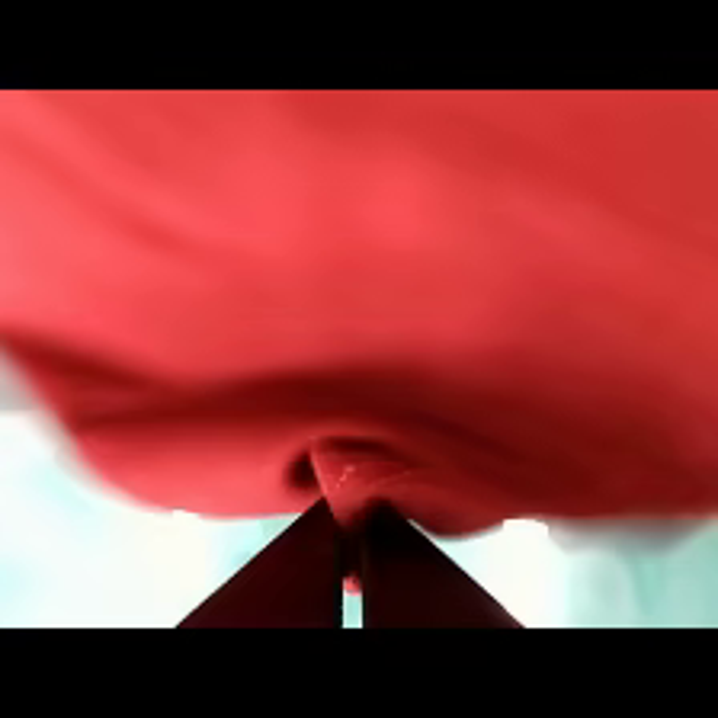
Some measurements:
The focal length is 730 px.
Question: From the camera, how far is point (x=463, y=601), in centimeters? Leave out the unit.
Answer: 11.4

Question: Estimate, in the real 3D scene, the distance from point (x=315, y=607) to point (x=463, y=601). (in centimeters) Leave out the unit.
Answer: 2.3

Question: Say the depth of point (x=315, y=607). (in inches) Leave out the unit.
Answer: 4.3

